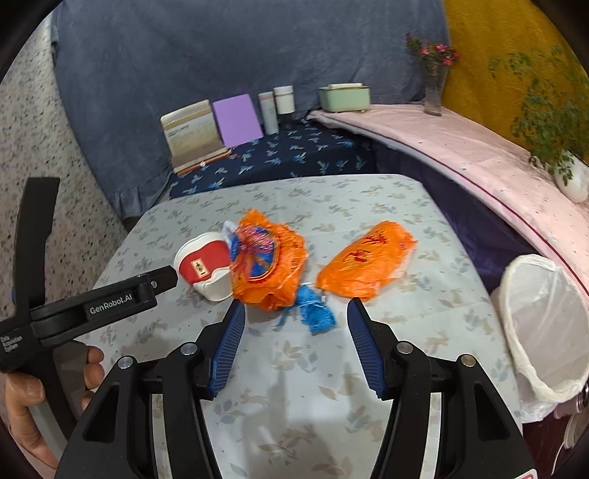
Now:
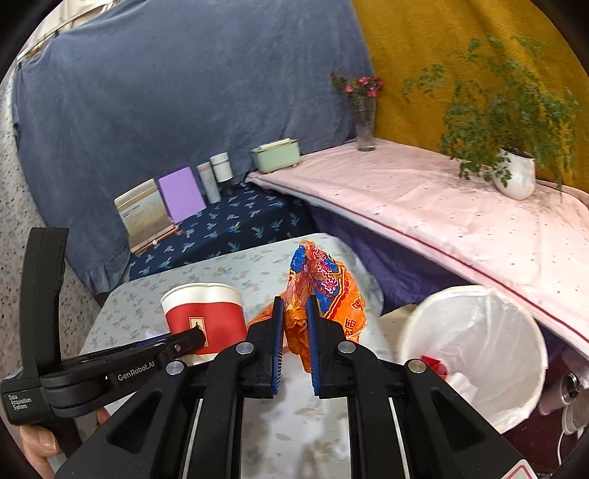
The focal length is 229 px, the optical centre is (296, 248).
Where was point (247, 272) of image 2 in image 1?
[332, 196]
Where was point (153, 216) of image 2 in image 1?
[203, 139]
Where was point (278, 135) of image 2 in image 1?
[347, 79]
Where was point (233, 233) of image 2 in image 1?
[298, 163]
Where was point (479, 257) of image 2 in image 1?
[552, 234]
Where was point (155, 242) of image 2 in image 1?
[203, 164]
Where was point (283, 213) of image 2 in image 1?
[350, 153]
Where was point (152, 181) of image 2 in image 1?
[206, 102]
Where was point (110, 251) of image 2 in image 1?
[148, 171]
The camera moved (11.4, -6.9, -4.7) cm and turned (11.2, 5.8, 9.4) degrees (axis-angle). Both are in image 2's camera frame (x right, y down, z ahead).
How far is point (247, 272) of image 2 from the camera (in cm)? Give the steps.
Same point in image 1: (332, 196)
Lens distortion: small
Without the rotation = (332, 196) rotated by (-11.2, -5.8, -9.4) degrees = (303, 239)
Disparity in x = 303 - 247 = 56 px
Pixels from centre = 303 - 296 = 7 px
Depth = (focal length * move right - pixels from centre * move ahead) / disparity = (229 * 11.4 - 7 * (-4.7)) / 56 = (2610.6 - (-32.9)) / 56 = 2643.5 / 56 = 47.2 cm
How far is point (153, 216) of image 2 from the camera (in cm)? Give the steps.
Same point in image 1: (203, 139)
Lens distortion: too large to triangulate
Estimated depth ≈ 85.9 cm
